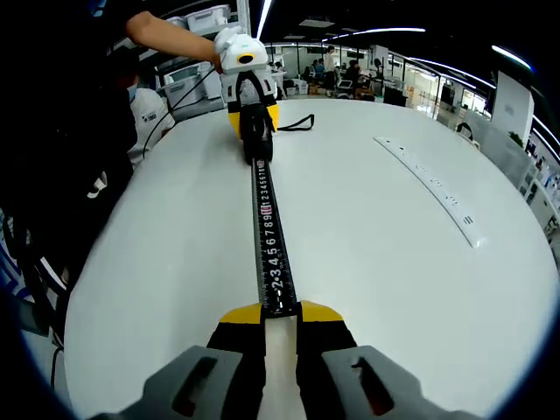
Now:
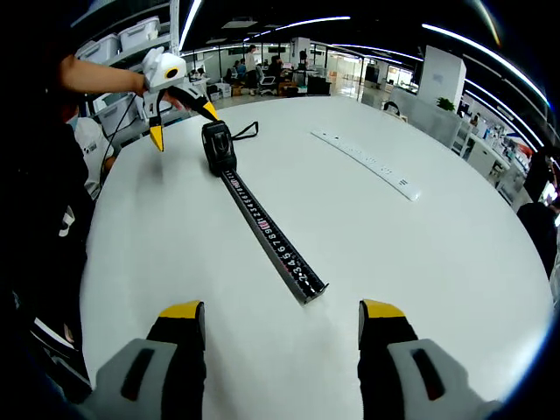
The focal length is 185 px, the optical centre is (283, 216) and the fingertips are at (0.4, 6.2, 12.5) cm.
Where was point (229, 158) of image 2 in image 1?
[264, 145]
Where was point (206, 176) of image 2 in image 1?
[239, 162]
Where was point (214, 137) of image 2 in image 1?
[249, 118]
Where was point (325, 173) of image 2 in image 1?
[376, 187]
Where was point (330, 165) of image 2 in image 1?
[386, 179]
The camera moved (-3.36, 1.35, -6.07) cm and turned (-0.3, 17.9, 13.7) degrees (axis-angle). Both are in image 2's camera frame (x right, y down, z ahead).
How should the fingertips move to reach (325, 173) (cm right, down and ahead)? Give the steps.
Same point in image 1: (376, 187)
Lens distortion: too large to triangulate
Depth by eye ≈ 30.9 cm
Right of the camera ≈ 7.3 cm
Down from the camera ≈ -7.3 cm
From the fingertips = (right, down, depth) − fingertips = (7.3, -7.3, 30.9) − (0.4, 6.2, 12.5) = (6.9, -13.5, 18.4) cm
Between the fingers? no
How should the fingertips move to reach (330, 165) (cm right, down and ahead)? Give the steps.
Same point in image 1: (386, 179)
Lens distortion: too large to triangulate
Depth by eye ≈ 32.7 cm
Right of the camera ≈ 8.7 cm
Down from the camera ≈ -9.3 cm
From the fingertips = (right, down, depth) − fingertips = (8.7, -9.3, 32.7) − (0.4, 6.2, 12.5) = (8.3, -15.5, 20.2) cm
Between the fingers? no
